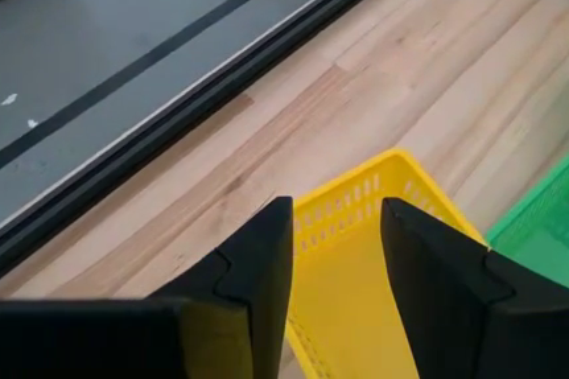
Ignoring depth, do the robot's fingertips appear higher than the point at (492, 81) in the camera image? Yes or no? No.
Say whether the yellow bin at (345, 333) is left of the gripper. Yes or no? No.
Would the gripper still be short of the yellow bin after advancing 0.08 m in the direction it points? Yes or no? Yes.
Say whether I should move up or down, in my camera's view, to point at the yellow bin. Down.
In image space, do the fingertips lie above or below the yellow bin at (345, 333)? Above.
